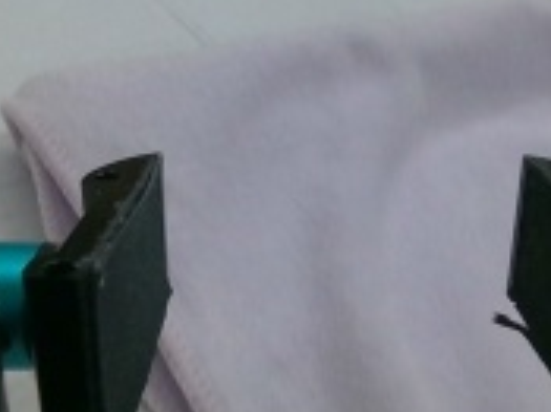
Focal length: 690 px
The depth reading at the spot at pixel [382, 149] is 9.7 inches.
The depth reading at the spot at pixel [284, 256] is 7.8 inches.
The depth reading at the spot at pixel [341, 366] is 7.0 inches.
